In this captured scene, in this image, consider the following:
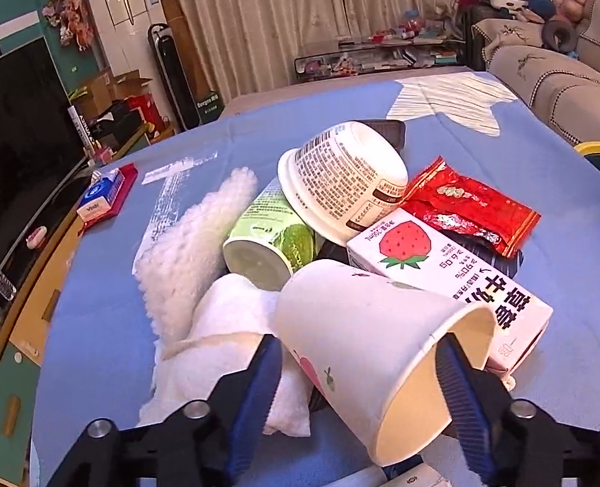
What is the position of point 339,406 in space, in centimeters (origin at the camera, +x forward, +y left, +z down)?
(11.8, -1.3, 6.1)

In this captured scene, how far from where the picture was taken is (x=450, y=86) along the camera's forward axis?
0.416m

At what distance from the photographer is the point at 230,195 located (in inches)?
9.20

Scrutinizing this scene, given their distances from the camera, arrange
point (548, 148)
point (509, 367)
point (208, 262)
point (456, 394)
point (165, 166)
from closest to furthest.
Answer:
1. point (456, 394)
2. point (509, 367)
3. point (208, 262)
4. point (548, 148)
5. point (165, 166)

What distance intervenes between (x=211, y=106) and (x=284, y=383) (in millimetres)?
2702

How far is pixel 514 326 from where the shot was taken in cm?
14.3

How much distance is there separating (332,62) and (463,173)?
2413 millimetres

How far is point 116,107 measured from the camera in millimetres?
1804

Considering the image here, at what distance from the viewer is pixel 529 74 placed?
1.257 metres

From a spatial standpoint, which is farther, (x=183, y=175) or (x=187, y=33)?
(x=187, y=33)

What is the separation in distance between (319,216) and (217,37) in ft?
9.239

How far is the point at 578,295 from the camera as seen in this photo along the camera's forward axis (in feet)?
0.578

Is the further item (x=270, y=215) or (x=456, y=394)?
(x=270, y=215)

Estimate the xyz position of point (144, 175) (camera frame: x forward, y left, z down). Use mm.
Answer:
(456, 227, -98)

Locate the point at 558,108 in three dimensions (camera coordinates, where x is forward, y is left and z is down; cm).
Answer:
(106.6, -105.6, -59.8)

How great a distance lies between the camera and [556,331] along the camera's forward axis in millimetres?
165

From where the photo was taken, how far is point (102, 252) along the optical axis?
0.348m

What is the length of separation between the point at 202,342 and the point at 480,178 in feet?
0.886

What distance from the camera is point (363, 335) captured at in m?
0.117

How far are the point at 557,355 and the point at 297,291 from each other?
15.8cm

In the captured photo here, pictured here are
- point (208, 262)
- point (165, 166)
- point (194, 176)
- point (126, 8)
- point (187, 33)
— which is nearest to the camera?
point (208, 262)

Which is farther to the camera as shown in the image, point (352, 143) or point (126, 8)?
point (126, 8)

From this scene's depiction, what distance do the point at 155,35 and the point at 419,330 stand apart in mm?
2475
